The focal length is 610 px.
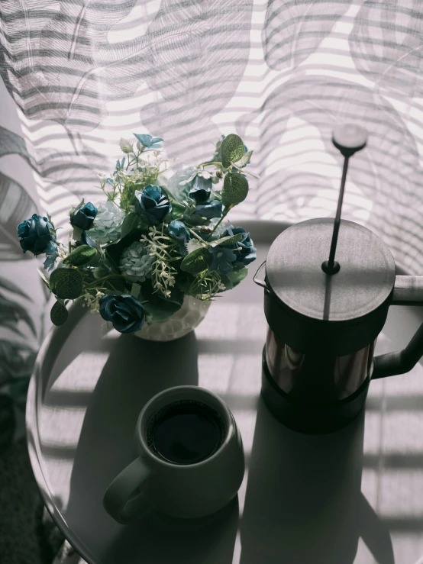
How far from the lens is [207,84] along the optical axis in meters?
0.85

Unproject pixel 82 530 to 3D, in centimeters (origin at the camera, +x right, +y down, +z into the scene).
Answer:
(-13, 25, 61)

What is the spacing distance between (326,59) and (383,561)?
0.62 meters

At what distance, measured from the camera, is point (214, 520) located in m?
0.61

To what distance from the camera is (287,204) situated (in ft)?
3.57

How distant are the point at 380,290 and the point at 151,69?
0.46 meters

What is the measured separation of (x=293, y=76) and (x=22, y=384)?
2.32 feet

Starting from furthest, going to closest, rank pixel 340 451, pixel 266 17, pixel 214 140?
pixel 214 140
pixel 266 17
pixel 340 451

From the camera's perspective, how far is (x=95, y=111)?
853 mm

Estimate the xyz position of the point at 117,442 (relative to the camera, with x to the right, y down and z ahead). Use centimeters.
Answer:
(-10, 18, 67)

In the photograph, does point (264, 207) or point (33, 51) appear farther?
point (264, 207)

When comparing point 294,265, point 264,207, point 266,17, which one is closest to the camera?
point 294,265

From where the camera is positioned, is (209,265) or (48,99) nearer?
(209,265)

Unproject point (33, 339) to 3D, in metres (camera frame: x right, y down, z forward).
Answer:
(-0.32, 0.10, 1.11)

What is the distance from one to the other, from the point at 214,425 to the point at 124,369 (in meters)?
0.18

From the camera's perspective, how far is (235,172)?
61 centimetres

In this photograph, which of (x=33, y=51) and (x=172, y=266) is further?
(x=33, y=51)

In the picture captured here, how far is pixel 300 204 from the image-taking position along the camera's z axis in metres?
1.07

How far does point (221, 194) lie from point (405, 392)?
31cm

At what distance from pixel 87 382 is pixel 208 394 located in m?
0.20

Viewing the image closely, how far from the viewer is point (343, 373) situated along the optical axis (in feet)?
1.93

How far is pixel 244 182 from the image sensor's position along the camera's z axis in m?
0.60

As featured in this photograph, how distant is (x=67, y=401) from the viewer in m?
0.71
